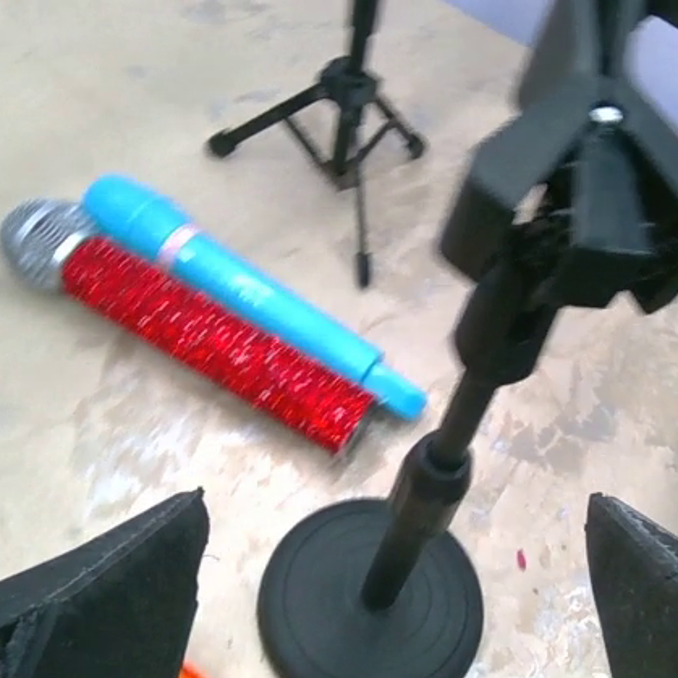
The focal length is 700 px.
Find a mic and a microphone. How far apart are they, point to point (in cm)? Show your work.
Mic: pixel (72, 262), depth ≈ 37.5 cm
Microphone: pixel (138, 217), depth ≈ 40.1 cm
Offset across the image ≈ 4.0 cm
Depth offset = 40.1 − 37.5 = 2.6 cm
Distance = √(offset across the image² + depth offset²) = √(4.0² + 2.6²) = 4.8 cm
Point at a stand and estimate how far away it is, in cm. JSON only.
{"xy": [348, 84], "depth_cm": 43.2}
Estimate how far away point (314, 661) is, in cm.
30.9
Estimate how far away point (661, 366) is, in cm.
49.2
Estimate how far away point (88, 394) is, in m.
0.37
